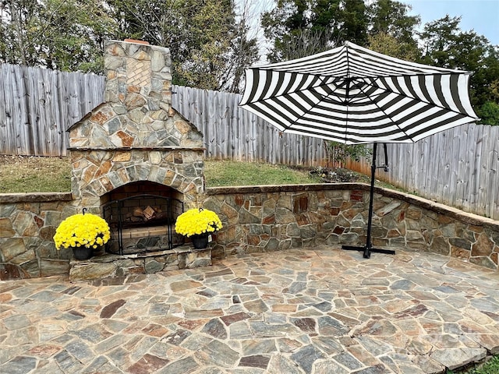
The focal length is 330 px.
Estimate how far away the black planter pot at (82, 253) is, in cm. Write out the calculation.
Edge pixels: (72, 254), (93, 252)
Real size ≈ 23.1 cm
Size in pixels = √((93 - 72)² + (254 - 252)²) = 21 px
Depth = focal length × real size / size in pixels = 330 × 23.1 / 21 = 363.0 cm
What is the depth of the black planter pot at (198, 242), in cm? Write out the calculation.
Edge pixels: (191, 241), (208, 241)
Real size ≈ 21.8 cm
Size in pixels = 208 - 191 = 17 px
Depth = focal length × real size / size in pixels = 330 × 21.8 / 17 = 423.2 cm
